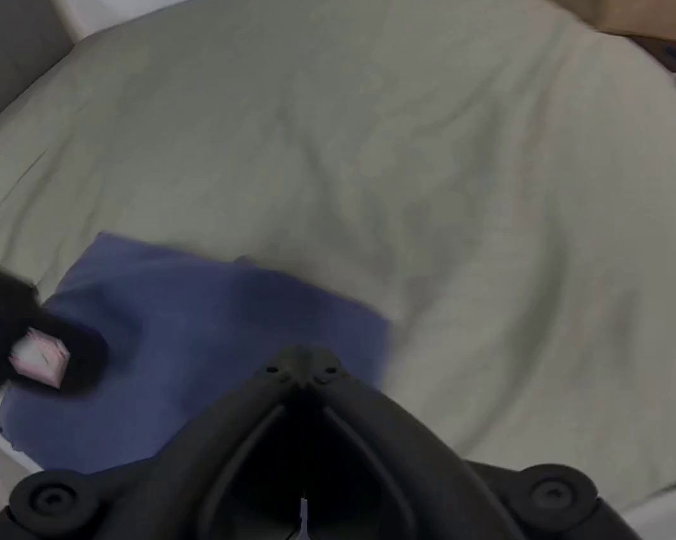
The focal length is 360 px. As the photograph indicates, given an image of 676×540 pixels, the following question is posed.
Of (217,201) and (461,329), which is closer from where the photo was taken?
(461,329)

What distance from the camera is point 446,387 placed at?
198 millimetres

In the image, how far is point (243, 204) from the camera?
0.968ft

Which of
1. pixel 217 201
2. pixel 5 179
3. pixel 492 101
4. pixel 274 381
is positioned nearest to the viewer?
pixel 274 381

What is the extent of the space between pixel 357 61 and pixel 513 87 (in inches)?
7.88

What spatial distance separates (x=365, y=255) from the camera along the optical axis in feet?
0.830

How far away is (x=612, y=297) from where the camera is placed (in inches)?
8.09

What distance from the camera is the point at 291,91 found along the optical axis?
388 mm

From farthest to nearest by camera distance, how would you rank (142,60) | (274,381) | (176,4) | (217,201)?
(176,4) > (142,60) > (217,201) > (274,381)

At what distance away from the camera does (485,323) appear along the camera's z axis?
21.4cm

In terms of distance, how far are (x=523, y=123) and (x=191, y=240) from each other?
326mm

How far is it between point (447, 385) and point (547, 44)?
484mm

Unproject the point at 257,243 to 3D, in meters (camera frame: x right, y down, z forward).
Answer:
(-0.061, -0.019, 0.269)

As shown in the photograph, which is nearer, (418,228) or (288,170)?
(418,228)

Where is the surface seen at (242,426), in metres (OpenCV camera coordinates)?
(-0.020, 0.035, 0.074)

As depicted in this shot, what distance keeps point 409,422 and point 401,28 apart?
552 millimetres

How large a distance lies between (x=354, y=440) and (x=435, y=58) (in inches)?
17.90

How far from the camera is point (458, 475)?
0.059 meters

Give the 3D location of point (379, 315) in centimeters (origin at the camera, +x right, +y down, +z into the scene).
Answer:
(2.6, 2.9, 22.6)

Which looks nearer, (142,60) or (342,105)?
(342,105)

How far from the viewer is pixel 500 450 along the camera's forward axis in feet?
0.571

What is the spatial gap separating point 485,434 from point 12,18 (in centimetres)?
142.6

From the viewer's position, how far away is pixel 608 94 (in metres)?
0.319
